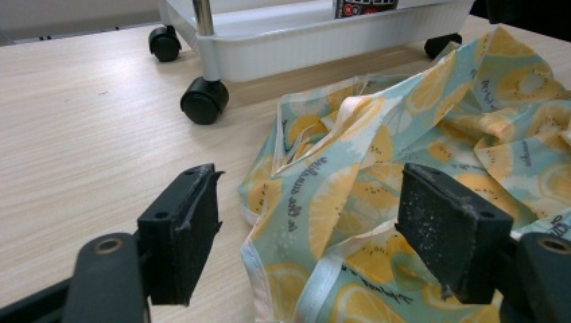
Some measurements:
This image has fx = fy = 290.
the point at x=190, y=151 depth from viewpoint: 23 cm
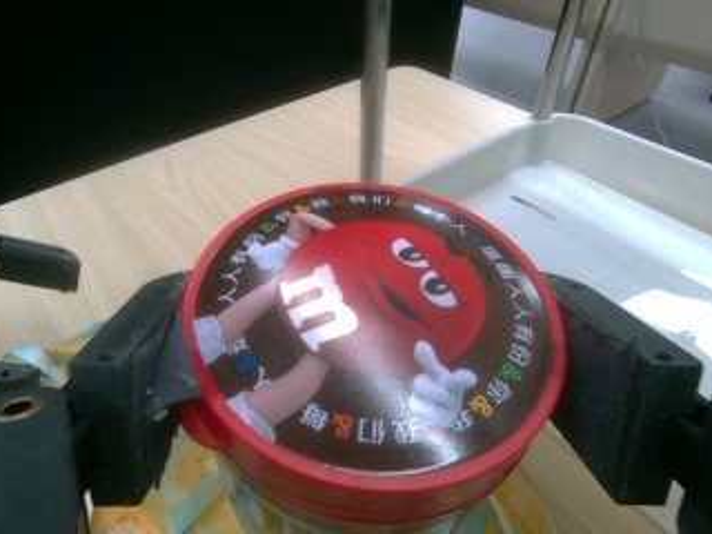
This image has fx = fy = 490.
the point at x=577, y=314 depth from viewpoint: 8 cm
